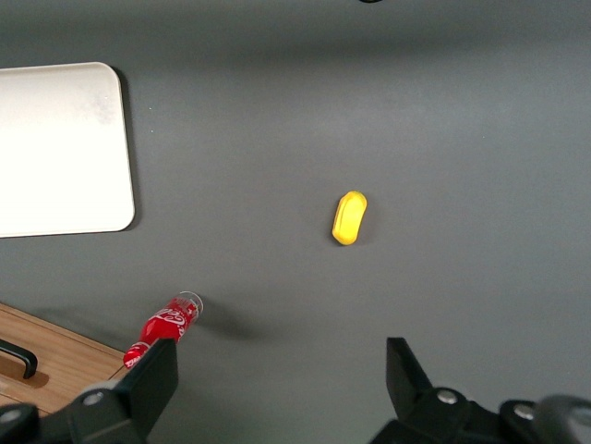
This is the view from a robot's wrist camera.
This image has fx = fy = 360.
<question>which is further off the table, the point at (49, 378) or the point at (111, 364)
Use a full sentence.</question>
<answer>Of the point at (49, 378) and the point at (111, 364), the point at (49, 378) is higher.</answer>
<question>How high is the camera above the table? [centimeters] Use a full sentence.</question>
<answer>The lens's height over the table is 57.7 cm.</answer>
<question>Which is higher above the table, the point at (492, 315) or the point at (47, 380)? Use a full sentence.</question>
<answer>The one that's higher is the point at (47, 380).</answer>
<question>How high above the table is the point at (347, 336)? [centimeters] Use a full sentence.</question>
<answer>The point at (347, 336) is 0.0 cm above the table.</answer>
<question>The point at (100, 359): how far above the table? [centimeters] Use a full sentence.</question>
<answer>The point at (100, 359) is 4.2 cm above the table.</answer>
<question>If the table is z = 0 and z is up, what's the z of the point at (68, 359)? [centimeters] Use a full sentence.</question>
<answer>Measured up from the table, the point at (68, 359) is at 6.6 cm.</answer>
